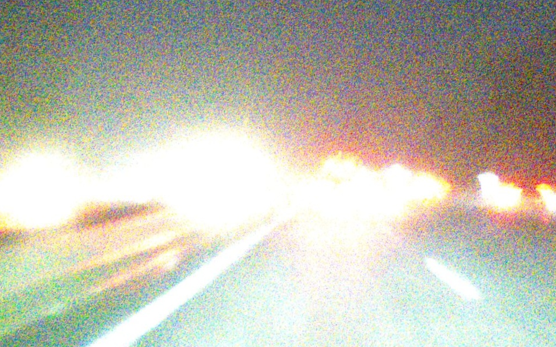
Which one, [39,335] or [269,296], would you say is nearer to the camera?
[39,335]

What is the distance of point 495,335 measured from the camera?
30.3 ft

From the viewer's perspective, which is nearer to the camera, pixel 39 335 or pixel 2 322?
pixel 2 322

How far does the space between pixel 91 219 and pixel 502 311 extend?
37.9 feet

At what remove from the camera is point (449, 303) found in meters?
11.9

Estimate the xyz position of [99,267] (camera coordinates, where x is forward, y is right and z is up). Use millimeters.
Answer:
(13292, -2467, -1247)

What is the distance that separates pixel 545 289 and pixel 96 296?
6.27 metres

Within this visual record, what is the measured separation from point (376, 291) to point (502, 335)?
353 cm

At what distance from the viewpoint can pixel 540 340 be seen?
9.20 m

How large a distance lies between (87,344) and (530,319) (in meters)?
4.85

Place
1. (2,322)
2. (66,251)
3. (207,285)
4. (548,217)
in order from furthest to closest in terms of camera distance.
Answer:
(548,217)
(207,285)
(66,251)
(2,322)

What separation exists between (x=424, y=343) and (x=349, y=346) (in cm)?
72

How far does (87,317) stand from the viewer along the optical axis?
10.9 metres

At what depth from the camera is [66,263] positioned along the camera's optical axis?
11.7m

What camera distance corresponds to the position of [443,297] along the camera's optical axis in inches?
506

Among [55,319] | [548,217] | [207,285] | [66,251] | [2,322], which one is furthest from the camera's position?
[548,217]

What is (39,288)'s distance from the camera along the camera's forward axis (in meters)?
10.9

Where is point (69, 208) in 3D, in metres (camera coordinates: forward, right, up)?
(18.72, -4.03, -0.66)

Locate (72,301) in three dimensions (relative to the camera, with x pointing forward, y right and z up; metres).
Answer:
(11.29, -2.40, -1.44)

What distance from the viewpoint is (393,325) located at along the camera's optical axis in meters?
10.0

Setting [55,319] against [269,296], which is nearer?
[55,319]

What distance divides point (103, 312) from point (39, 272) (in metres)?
0.84

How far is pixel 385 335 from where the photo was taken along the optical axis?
939cm
